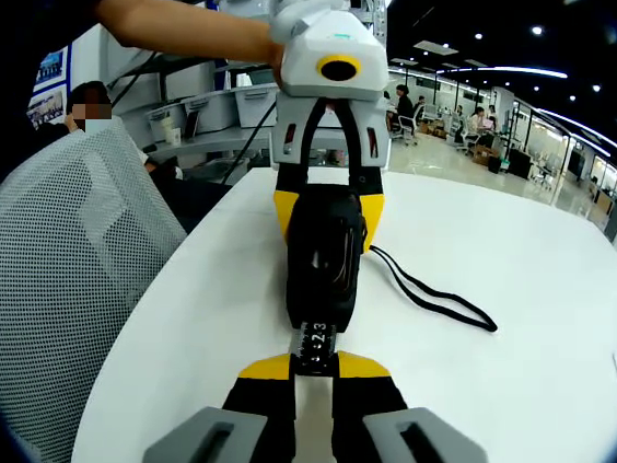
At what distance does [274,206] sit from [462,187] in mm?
375

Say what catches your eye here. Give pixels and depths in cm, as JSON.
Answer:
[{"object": "blade", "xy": [315, 347], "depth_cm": 12.3}]

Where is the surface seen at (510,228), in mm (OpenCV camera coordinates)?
(333, -12, 274)

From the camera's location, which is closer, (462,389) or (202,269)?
(462,389)

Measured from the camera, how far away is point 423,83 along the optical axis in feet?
14.844

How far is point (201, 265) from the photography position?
0.718ft

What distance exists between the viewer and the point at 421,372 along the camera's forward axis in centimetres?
12.3

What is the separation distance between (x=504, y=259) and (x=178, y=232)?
42.2cm

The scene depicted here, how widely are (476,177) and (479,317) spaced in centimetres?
370.5

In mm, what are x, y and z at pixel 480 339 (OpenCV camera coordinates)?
(142, 87, 135)

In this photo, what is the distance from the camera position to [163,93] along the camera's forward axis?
4.078ft

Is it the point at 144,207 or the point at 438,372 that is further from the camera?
the point at 144,207

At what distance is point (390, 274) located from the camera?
8.06 inches

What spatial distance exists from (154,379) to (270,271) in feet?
0.466

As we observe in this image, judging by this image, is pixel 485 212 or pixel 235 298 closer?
pixel 235 298

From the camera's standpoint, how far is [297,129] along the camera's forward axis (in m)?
0.173

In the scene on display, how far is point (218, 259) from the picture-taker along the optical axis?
226 millimetres

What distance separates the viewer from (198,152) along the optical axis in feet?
3.164
